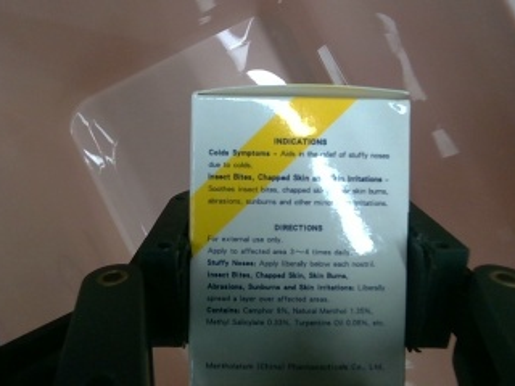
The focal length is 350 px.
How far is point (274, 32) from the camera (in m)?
0.208
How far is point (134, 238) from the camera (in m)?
0.201
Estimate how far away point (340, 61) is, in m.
0.203
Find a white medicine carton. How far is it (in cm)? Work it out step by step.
Position in the image: (301, 147)
Opposite edges: (190, 235), (406, 235)
Size in pixels = 406 - 190 = 216 px
Real size ~ 4.7 cm
Distance from the camera = focal length * real size / size in pixels = 350 * 4.7 / 216 = 7.6 cm
